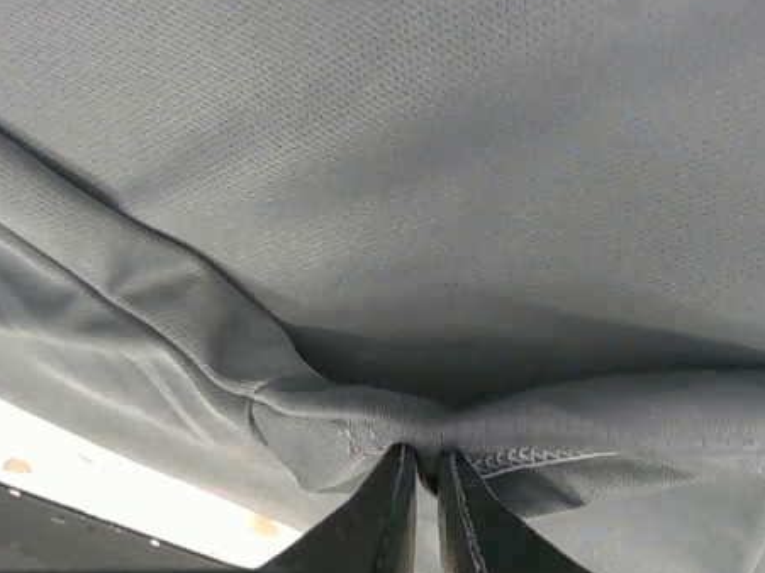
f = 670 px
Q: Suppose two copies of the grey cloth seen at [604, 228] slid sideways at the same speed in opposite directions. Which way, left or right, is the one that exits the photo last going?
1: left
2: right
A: 1
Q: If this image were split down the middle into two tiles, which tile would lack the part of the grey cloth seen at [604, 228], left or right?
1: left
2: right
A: 1
